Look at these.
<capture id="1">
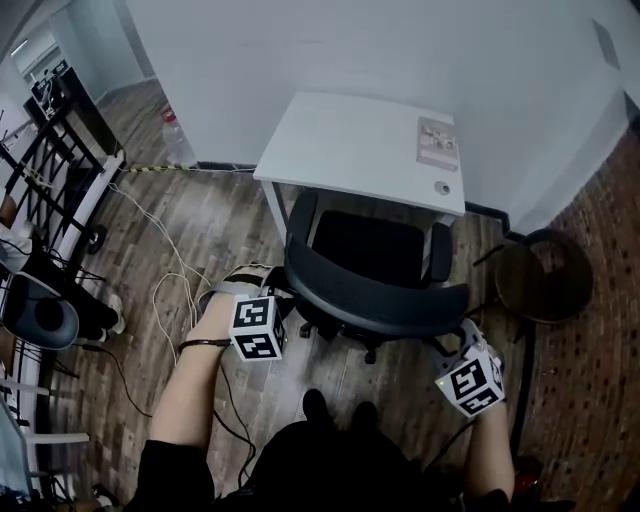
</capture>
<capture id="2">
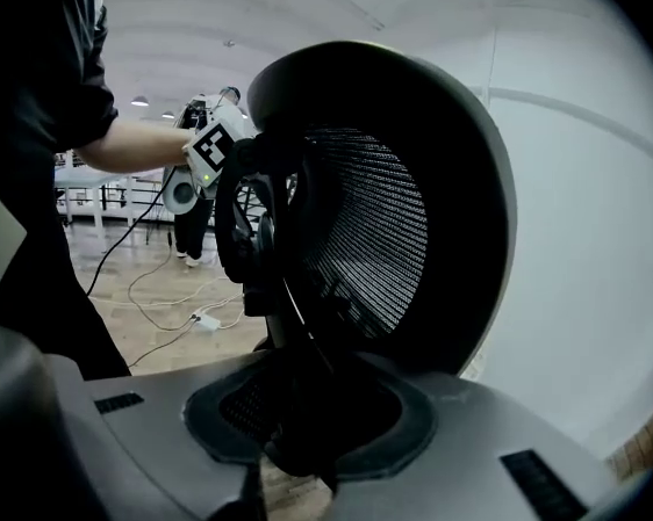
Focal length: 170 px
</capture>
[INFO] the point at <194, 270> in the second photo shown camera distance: 151 centimeters
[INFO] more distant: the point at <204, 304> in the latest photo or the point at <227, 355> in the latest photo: the point at <204, 304> in the latest photo
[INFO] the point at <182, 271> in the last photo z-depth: 143 centimeters
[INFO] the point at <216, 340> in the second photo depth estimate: 102 centimeters
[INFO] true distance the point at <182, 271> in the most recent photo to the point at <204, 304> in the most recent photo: 54 centimeters
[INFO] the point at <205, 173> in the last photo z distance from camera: 21 centimeters
